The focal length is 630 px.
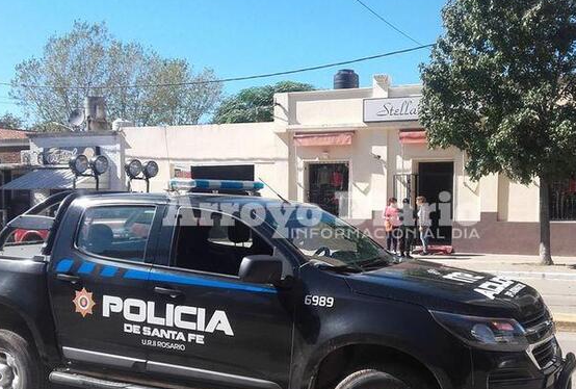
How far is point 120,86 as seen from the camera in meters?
35.7

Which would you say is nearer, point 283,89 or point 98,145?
point 98,145

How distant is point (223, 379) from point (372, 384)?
101 cm

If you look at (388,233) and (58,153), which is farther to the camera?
(58,153)

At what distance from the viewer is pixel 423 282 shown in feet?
12.7

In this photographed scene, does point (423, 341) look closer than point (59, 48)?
Yes

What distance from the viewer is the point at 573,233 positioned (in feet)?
55.7

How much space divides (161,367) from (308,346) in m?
1.12

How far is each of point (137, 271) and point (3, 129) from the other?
3606 cm

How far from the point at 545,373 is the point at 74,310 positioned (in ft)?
10.5

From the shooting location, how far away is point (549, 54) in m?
13.8

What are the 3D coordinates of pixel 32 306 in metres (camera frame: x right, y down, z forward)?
(-1.88, 0.83, 4.71)

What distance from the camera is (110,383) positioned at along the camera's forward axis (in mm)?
4480

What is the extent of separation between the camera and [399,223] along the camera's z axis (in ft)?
57.2

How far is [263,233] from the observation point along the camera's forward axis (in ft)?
13.8

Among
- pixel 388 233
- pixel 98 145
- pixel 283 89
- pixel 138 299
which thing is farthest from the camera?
pixel 283 89

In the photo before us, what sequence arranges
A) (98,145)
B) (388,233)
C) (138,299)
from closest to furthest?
(138,299) < (388,233) < (98,145)

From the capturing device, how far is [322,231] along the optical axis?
186 inches

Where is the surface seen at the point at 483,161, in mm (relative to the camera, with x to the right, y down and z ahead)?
(4536, -760, 14328)

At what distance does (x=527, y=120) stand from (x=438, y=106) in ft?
7.25

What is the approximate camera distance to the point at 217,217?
4.46m

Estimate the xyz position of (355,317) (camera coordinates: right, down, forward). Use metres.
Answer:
(0.39, 0.73, 3.66)

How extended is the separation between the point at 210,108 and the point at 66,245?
133ft
